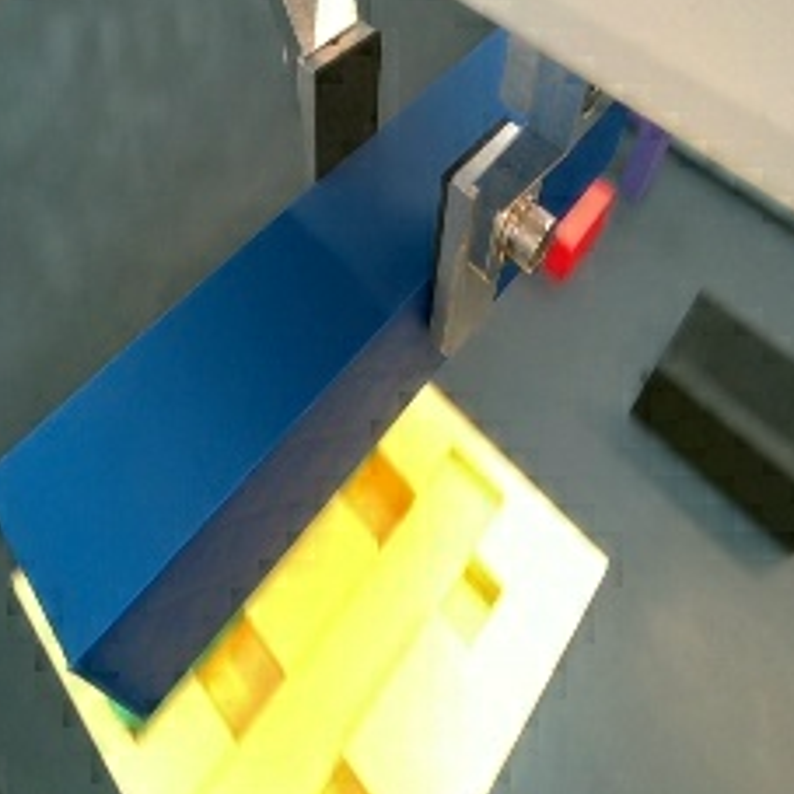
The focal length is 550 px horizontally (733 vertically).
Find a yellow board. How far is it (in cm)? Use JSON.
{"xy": [400, 652], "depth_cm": 28.1}
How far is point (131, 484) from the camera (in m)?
0.111
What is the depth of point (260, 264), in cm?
14.0
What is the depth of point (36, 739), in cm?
30.7
